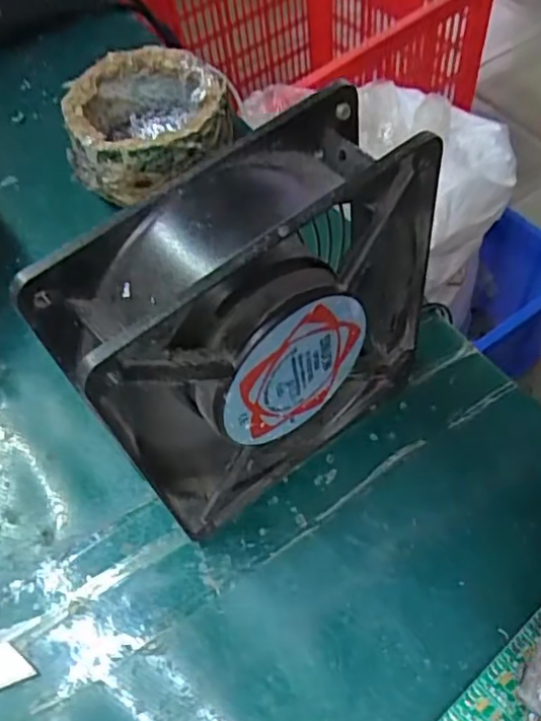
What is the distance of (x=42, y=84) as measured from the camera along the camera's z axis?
16.04 inches

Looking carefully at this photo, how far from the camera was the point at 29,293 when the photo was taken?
16.3cm

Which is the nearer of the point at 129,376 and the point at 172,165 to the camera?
the point at 129,376

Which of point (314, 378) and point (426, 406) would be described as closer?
point (314, 378)

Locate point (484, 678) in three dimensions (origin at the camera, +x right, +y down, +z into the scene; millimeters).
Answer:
(73, 108, 197)

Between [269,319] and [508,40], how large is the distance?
6.134 ft

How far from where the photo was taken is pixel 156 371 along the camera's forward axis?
16.0cm

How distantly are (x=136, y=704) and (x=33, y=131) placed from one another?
0.330 m

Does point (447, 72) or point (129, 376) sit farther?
point (447, 72)

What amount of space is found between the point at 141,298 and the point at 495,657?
0.168m

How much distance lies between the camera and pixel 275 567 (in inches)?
9.06

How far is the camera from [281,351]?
0.190m

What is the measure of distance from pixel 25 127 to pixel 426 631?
36.0cm

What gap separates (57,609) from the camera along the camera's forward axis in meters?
0.229

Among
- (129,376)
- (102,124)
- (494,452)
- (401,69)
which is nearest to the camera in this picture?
(129,376)

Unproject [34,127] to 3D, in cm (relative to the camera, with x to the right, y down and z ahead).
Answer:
(-14.1, -13.8, 39.2)

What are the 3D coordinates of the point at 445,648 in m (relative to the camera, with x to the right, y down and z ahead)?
(0.062, 0.103, 0.209)

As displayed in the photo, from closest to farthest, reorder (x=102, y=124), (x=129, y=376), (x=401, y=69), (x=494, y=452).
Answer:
(x=129, y=376), (x=494, y=452), (x=102, y=124), (x=401, y=69)

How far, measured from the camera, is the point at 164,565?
0.235 metres

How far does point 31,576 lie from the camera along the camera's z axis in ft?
0.783

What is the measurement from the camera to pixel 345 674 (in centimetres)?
20.7

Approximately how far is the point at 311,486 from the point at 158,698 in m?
0.096

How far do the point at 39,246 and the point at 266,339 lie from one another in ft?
0.663
